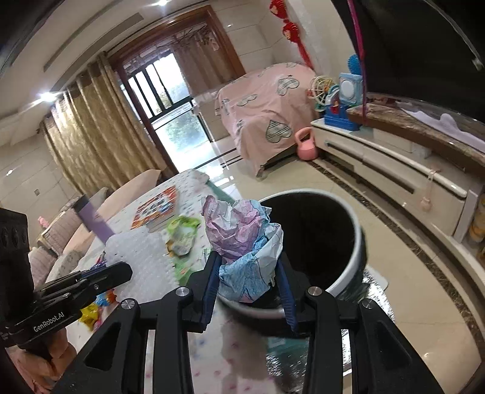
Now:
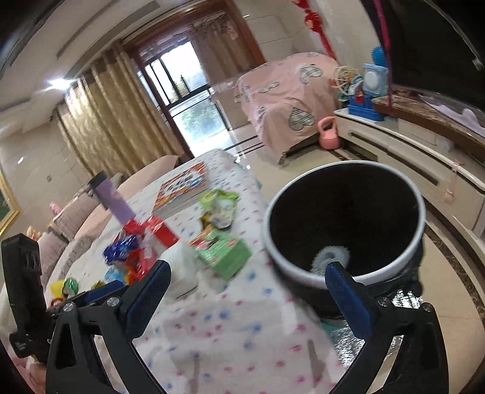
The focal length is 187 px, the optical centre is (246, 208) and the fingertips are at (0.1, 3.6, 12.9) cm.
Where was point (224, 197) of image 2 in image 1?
[187, 224]
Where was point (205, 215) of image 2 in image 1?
[169, 242]
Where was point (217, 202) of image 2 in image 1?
[180, 229]
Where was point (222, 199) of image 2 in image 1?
[184, 226]
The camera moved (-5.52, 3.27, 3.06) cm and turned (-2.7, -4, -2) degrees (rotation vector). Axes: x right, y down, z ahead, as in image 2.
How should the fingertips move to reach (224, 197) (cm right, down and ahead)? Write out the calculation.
Same point in image 1: (187, 224)
Lens distortion: too large to triangulate
Depth by eye ≈ 35.2 cm
Right of the camera ≈ -4.1 cm
Down from the camera ≈ -1.9 cm
From the fingertips = (right, down, depth) - fingertips = (-4.1, -1.9, 35.2) - (0.1, 3.6, 12.9) = (-4.2, -5.5, 22.3) cm
Is that point where the fingertips would close? no
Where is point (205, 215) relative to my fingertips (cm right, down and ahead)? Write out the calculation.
Same point in image 1: (169, 242)
Lens distortion: too large to triangulate
Depth by eye ≈ 28.8 cm
Right of the camera = (x - centre x) · depth / focal length = (205 - 246) · 28.8 / 187 = -6.3 cm
Down from the camera = (y - centre y) · depth / focal length = (215 - 208) · 28.8 / 187 = 1.1 cm
From the fingertips = (right, down, depth) - fingertips = (-6.3, 1.1, 28.8) - (0.1, 3.6, 12.9) = (-6.4, -2.5, 15.9) cm
Is that point where the fingertips would close? no
